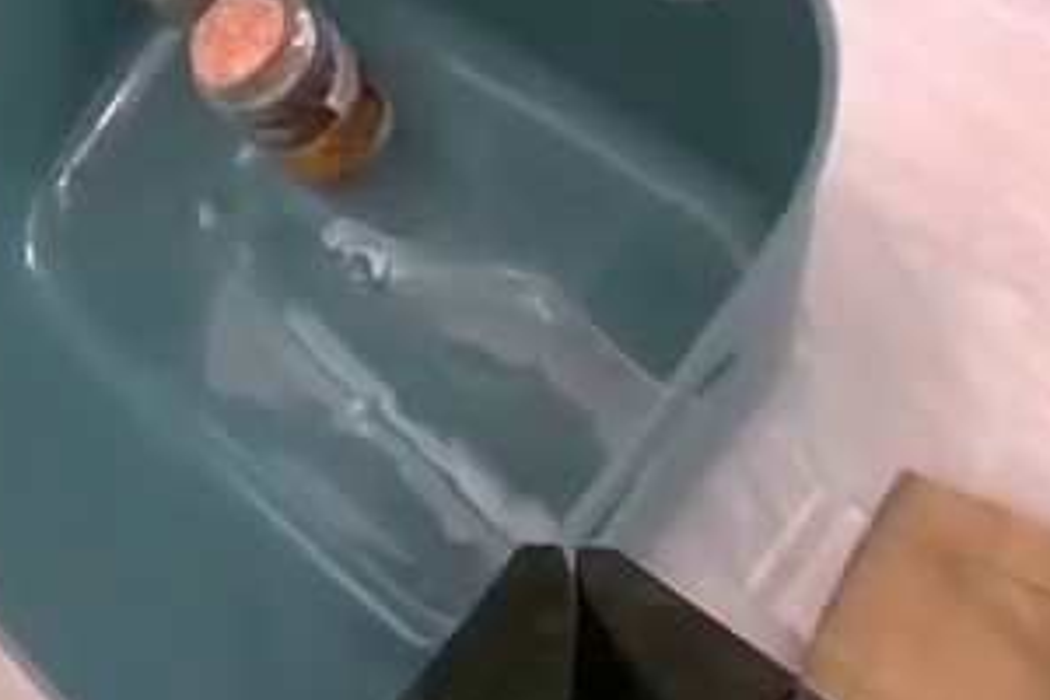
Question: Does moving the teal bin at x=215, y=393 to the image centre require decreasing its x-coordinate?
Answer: no

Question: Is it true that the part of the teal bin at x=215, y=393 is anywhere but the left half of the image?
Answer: no

